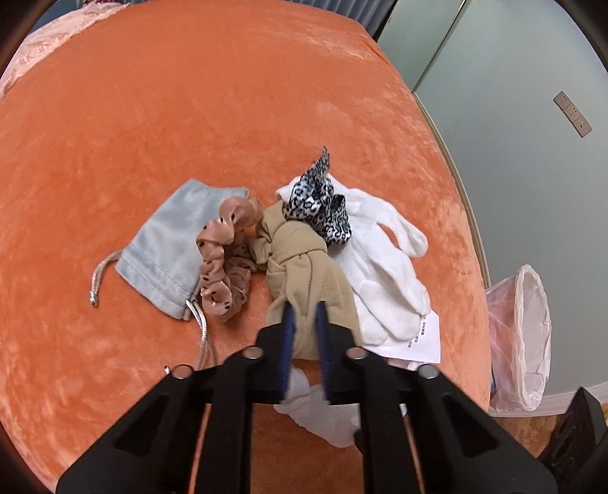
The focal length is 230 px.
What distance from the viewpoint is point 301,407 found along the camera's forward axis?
124mm

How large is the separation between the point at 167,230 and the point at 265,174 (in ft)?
0.329

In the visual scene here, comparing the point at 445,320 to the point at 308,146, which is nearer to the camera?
the point at 445,320

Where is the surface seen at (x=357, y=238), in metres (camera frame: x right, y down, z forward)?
(0.037, -0.006, 0.165)

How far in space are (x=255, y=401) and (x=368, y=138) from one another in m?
0.297

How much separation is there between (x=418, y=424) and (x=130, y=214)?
0.725ft

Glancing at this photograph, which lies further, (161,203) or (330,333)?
(161,203)

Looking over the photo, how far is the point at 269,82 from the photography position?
0.880ft

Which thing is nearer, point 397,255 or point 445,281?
point 397,255

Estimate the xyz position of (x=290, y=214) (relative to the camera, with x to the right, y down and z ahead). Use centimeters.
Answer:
(-0.9, -2.1, 14.6)

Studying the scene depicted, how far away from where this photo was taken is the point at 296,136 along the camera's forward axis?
0.766ft

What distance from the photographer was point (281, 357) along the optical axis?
80 mm

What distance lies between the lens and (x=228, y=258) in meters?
0.148

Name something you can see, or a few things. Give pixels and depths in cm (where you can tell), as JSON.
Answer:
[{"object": "orange plush bed cover", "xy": [190, 95], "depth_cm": 22.1}, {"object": "peach dotted scrunchie", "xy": [224, 258]}, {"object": "clear bag", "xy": [528, 334]}, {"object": "leopard-print scrunchie", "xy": [319, 201], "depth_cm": 14.8}, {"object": "knotted beige cloth", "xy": [300, 262], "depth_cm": 12.7}, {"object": "grey drawstring pouch", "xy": [171, 243], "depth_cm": 14.1}]

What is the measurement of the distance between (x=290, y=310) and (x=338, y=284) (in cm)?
3.2

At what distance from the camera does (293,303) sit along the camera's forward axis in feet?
0.376

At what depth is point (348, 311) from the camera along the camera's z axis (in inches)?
4.92

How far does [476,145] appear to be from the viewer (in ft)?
3.220
